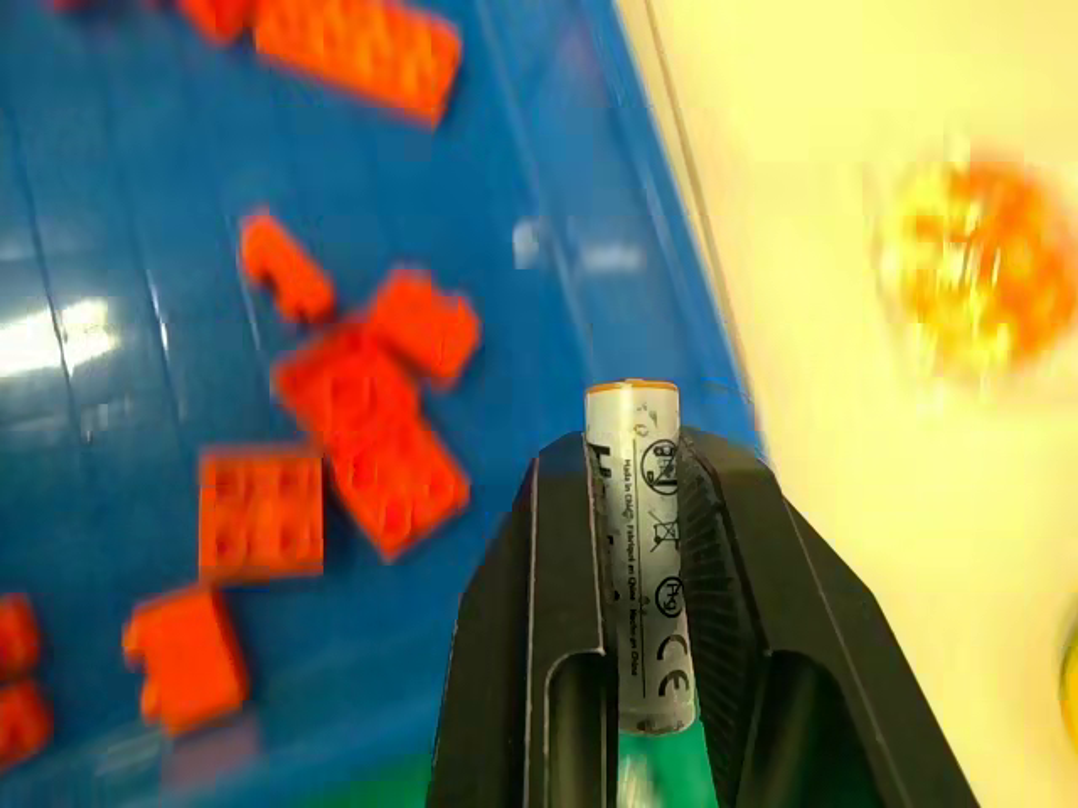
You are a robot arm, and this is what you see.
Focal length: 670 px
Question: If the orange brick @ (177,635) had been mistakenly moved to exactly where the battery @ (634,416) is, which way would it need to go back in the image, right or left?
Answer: left

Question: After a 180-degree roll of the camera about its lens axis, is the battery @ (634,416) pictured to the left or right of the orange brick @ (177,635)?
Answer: left

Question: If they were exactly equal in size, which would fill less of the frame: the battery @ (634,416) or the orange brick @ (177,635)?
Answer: the orange brick

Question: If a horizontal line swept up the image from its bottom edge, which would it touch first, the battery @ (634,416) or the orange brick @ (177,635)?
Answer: the orange brick

